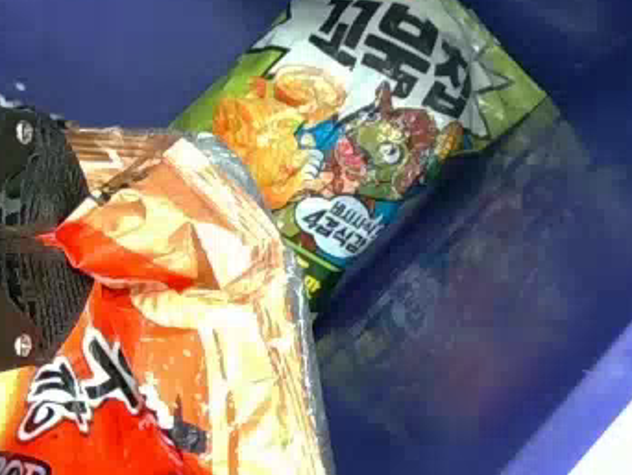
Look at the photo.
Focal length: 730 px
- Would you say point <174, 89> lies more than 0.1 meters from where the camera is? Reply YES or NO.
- YES.
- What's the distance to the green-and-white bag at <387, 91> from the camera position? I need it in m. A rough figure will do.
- Approx. 0.32 meters.
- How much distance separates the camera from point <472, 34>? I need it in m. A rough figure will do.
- Approx. 0.33 meters.
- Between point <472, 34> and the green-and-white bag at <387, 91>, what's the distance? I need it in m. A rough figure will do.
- Approx. 0.05 meters.
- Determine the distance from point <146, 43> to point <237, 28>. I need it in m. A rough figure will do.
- Approx. 0.04 meters.
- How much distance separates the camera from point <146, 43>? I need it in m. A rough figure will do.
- Approx. 0.34 meters.
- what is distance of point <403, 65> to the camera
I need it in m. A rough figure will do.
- Approx. 0.32 meters.
